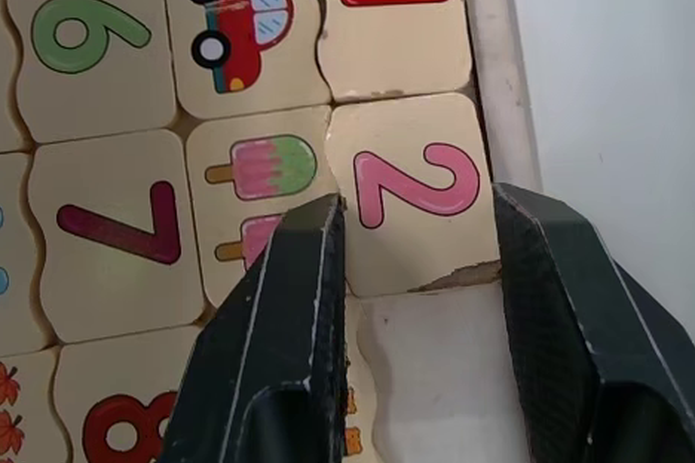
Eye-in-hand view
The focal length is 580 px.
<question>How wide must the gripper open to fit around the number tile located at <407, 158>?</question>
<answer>I'd say 26 mm.</answer>
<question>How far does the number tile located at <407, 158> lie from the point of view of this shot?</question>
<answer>Roughly 105 mm from the viewpoint.</answer>
